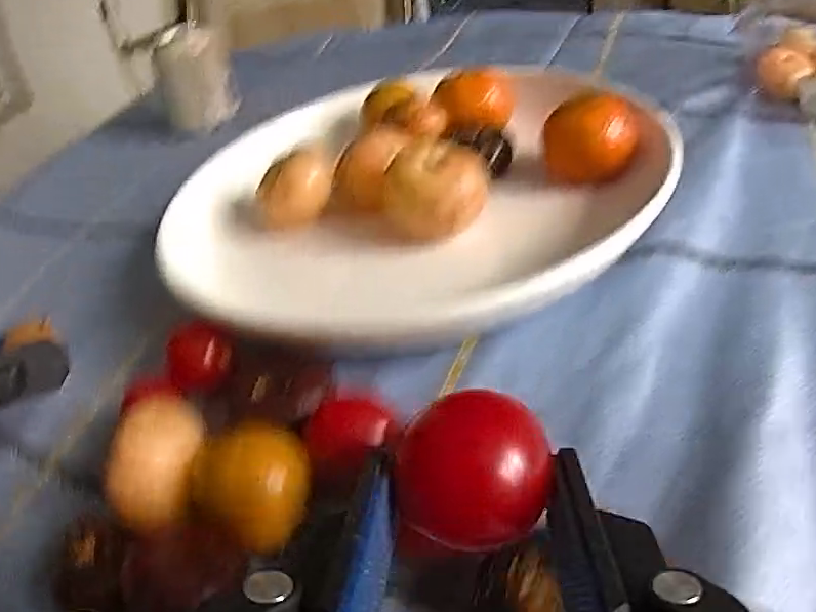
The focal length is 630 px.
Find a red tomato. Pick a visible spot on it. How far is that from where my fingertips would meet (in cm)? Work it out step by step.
Where the fingertips would meet: pixel (474, 487), depth ≈ 12.9 cm
Red tomato: pixel (475, 470), depth ≈ 11.2 cm
Ahead = object depth − fingertip depth = 11.2 − 12.9 = -1.7 cm
Right of the fingertips ≈ 0.0 cm
Down from the fingertips ≈ -0.8 cm
Distance = √(ahead² + right² + down²) = √((-1.7)² + 0.0² + (-0.8)²) = 1.9 cm
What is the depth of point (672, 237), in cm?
27.2
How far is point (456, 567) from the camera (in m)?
0.17
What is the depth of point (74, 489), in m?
0.21
